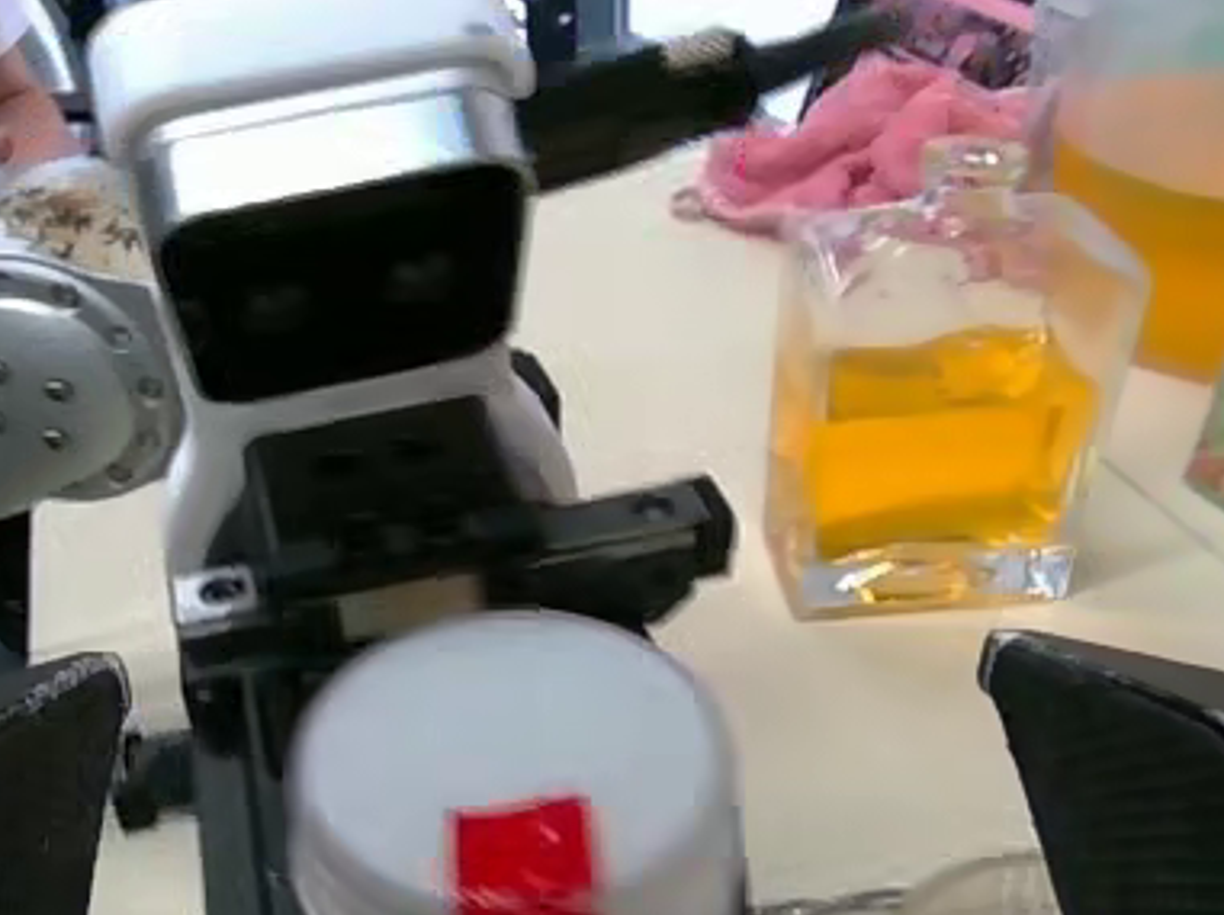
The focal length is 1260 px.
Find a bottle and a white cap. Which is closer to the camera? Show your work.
Bottle: pixel (962, 325), depth ≈ 36.0 cm
White cap: pixel (512, 784), depth ≈ 9.4 cm
Comparison: 9.4 < 36.0
Closer to the camera: white cap
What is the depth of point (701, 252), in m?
0.624
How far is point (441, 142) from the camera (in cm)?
12.6
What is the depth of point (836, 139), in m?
0.653
